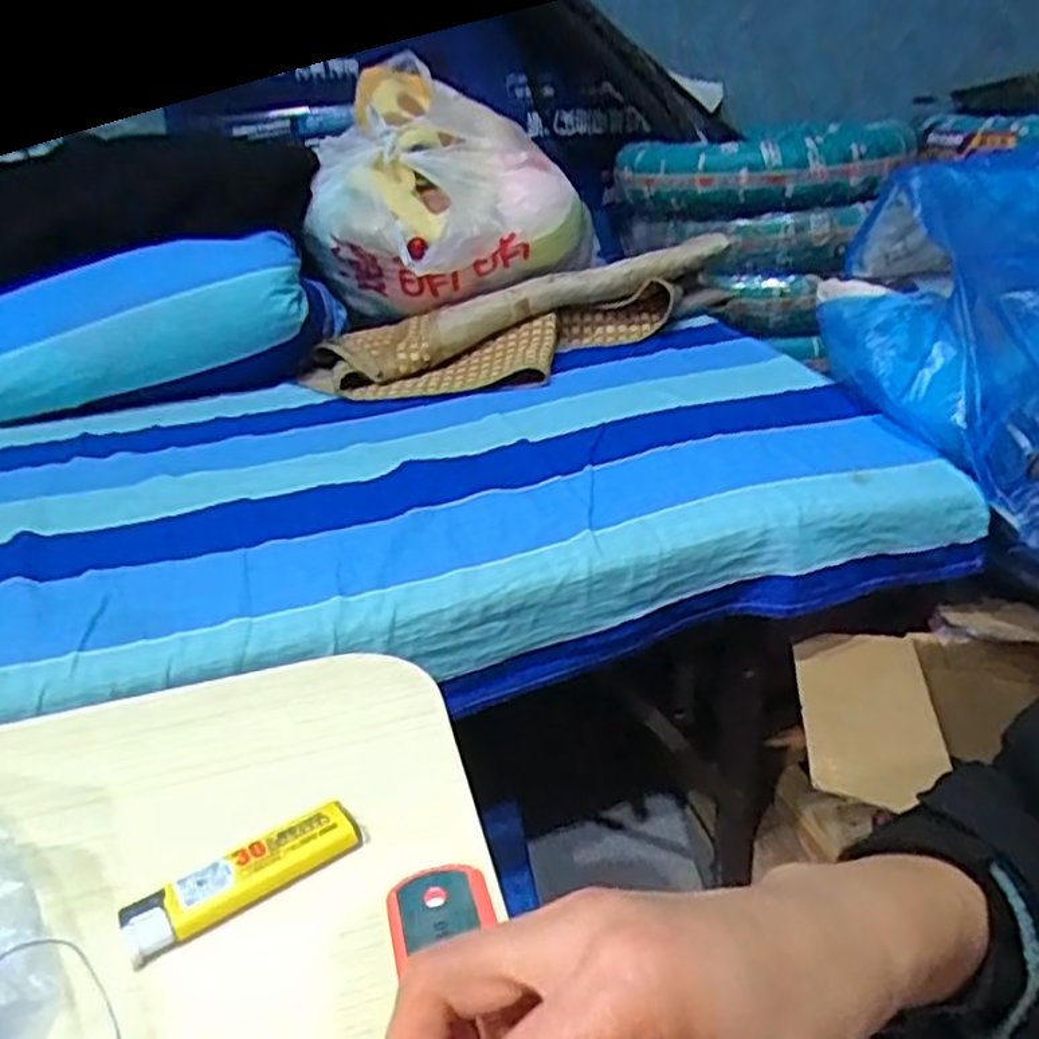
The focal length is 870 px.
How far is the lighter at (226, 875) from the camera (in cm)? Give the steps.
Edge pixels: (124, 941), (353, 817)
Actual size: about 9.2 cm
Size in pixels = sqrt((353 - 124)^2 + (941 - 817)^2) = 260 px
Distance = focal length * actual size / size in pixels = 870 * 9.2 / 260 = 30.8 cm
